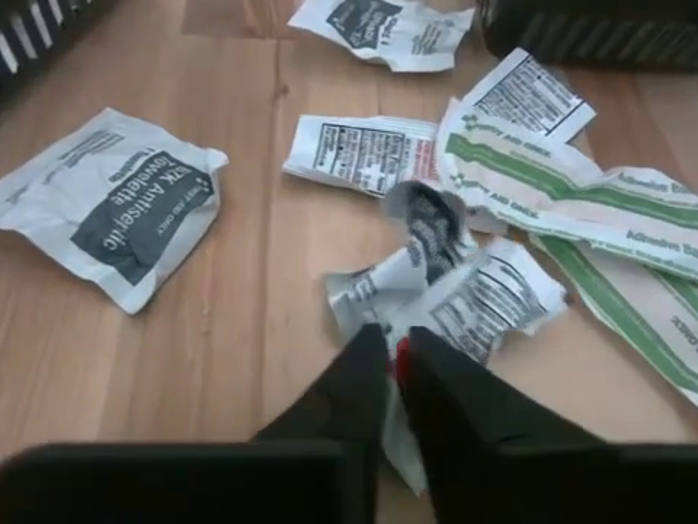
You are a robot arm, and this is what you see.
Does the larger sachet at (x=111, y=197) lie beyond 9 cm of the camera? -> Yes
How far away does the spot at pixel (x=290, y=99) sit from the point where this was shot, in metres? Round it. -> 0.15 m
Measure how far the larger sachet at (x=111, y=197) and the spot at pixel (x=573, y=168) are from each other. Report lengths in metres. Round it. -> 0.12 m
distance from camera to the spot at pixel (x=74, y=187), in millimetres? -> 118 mm
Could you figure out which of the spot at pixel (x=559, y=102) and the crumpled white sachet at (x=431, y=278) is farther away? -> The spot at pixel (x=559, y=102)
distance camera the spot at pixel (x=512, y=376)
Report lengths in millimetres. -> 112 mm
